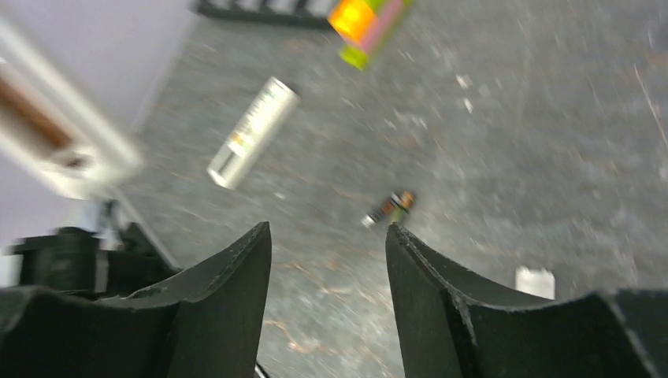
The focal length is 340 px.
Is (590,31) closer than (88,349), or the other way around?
(88,349)

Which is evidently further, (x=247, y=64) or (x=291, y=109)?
(x=247, y=64)

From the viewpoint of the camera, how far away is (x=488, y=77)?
0.991ft

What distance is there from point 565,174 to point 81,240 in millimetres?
490

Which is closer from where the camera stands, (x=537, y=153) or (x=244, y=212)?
(x=537, y=153)

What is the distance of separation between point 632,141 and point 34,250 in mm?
560

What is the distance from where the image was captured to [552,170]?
261 mm

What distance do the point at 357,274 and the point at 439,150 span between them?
13.9 centimetres

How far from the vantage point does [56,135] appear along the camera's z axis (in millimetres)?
164

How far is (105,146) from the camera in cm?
17.1

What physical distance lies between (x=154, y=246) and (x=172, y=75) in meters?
0.293

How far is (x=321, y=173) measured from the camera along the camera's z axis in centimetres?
37.3

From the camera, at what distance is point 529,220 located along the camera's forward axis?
0.262 metres

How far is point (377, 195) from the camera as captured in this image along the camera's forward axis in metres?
0.333

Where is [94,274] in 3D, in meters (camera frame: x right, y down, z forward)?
(-0.275, 0.097, 0.390)

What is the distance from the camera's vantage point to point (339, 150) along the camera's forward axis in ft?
1.207

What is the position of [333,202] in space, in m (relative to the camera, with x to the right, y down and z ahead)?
(0.001, 0.013, 0.357)

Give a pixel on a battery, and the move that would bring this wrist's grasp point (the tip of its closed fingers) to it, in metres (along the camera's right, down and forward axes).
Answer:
(390, 208), offset (0.056, 0.000, 0.170)
